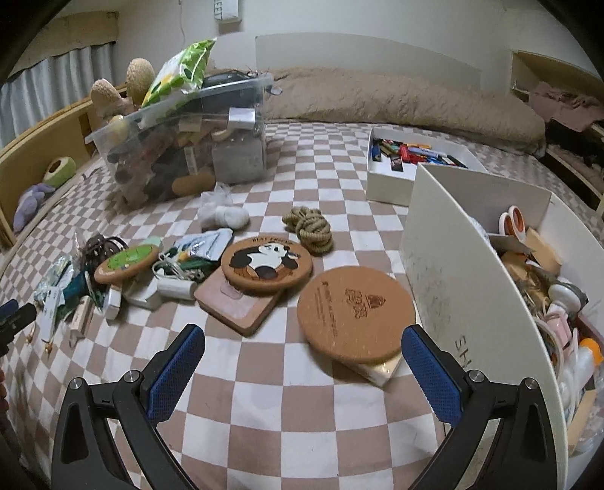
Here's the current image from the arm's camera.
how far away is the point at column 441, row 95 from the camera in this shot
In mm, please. 584
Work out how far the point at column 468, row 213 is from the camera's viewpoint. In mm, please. 224
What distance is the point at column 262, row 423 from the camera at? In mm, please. 140
